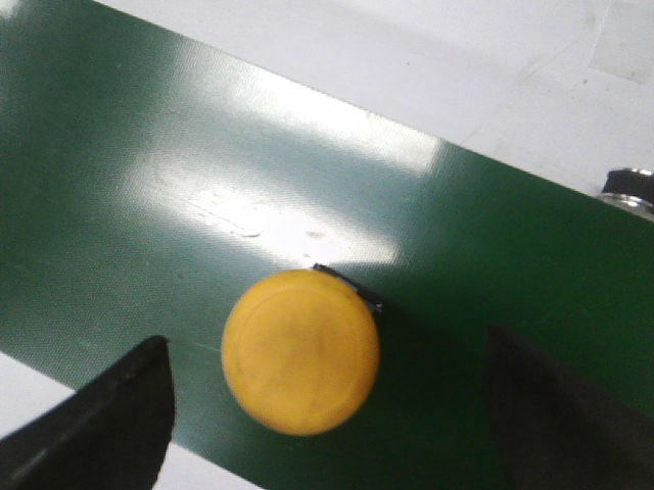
The yellow button has a width of 3.9 cm.
